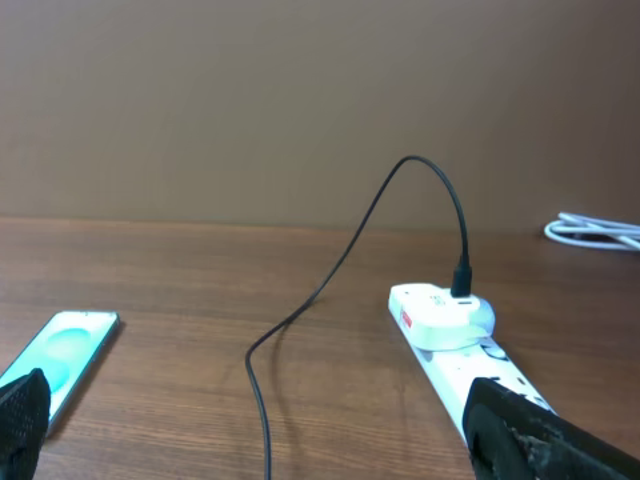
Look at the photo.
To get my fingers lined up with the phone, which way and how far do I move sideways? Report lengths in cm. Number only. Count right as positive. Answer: -17.5
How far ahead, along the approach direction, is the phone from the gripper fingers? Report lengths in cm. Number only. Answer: 23.3
